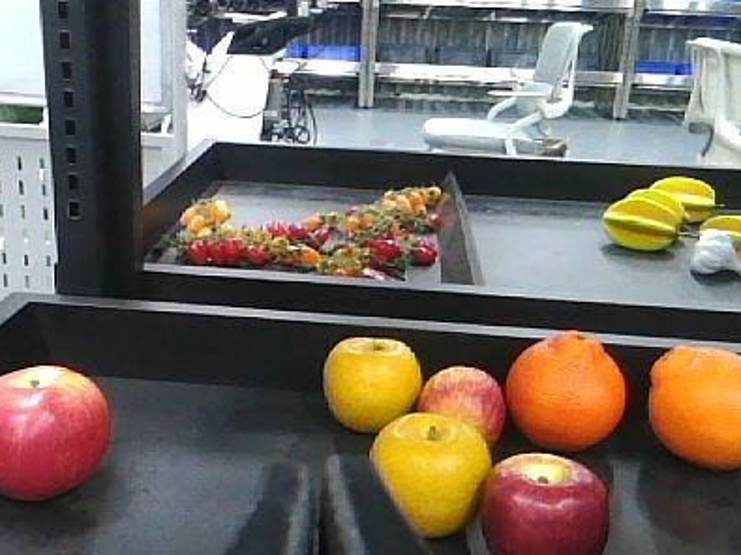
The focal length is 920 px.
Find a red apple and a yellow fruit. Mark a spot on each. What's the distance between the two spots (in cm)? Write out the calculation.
Red apple: at (36, 419), depth ≈ 61.5 cm
Yellow fruit: at (434, 462), depth ≈ 60.9 cm
Gap in the image plane ≈ 26.4 cm
Depth gap = 61.5 − 60.9 = 0.6 cm
Total distance = √(gap in the image plane² + depth gap²) = √(26.4² + 0.6²) = 26.4 cm
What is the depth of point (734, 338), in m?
0.90
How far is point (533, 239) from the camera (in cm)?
136.2
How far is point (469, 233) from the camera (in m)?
1.19
